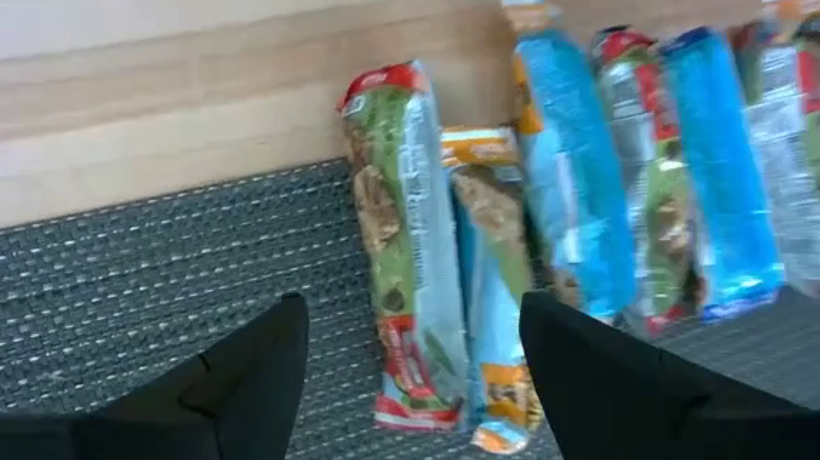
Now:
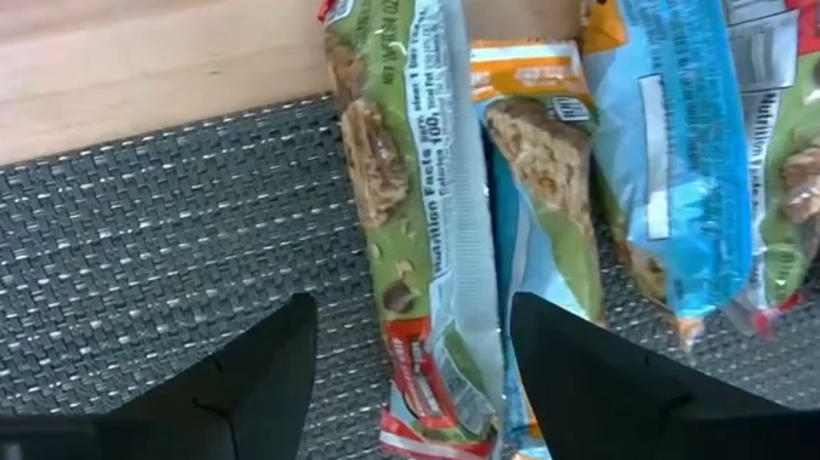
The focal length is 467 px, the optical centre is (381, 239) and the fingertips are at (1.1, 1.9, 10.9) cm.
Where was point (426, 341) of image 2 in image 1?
[412, 333]
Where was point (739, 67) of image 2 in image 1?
[619, 147]
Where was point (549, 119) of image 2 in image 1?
[494, 179]
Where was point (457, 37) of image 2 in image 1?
[433, 125]
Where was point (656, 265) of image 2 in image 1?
[573, 281]
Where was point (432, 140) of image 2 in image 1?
[415, 193]
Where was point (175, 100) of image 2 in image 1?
[233, 162]
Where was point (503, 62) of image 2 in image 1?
[463, 141]
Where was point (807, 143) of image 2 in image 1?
[668, 198]
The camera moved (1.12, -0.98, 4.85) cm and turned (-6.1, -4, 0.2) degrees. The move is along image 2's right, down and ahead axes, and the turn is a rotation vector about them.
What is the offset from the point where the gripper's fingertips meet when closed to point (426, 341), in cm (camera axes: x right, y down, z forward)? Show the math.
In image 1: (412, 333)
Lens distortion: small
Corrected for the turn = (412, 333) rotated by (6.1, 4, -0.2) degrees = (444, 282)
Parallax in y = 282 - 341 = -59 px
Pixels from centre = 282 - 239 = 43 px
Depth = (focal length * move down - pixels from centre * move ahead) / parallax = (467 * (-0.98) - 43 * 4.85) / (-59) = (-457.66 - 208.55) / (-59) = -666.21 / (-59) = 11.3 cm
Right of the camera = (x - centre x) * depth / focal length = (426 - 381) * 11.3 / 467 = 1.1 cm
Down from the camera = (y - centre y) * depth / focal length = (341 - 239) * 11.3 / 467 = 2.5 cm
From the fingertips = (right, down, depth) - fingertips = (1.1, 2.5, 11.3) - (1.1, 1.9, 10.9) = (0.0, 0.6, 0.4) cm
Is that point where the fingertips would close? yes
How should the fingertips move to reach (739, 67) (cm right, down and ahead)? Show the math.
In image 1: (619, 147)
Lens distortion: small
Corrected for the turn = (619, 147) rotated by (6.1, 4, -0.2) degrees = (669, 88)
Parallax in x = 669 - 739 = -70 px
Pixels from centre = 669 - 381 = 288 px
Depth = (focal length * move right - pixels from centre * move ahead) / parallax = (467 * 1.12 - 288 * 4.85) / (-70) = (523.04 - 1396.8) / (-70) = -873.76 / (-70) = 12.5 cm
Right of the camera: about 9.7 cm
Down from the camera: about -4.7 cm
From the fingertips = (right, down, depth) - fingertips = (9.7, -4.7, 12.5) - (1.1, 1.9, 10.9) = (8.6, -6.6, 1.6) cm
Is that point where the fingertips would close? no
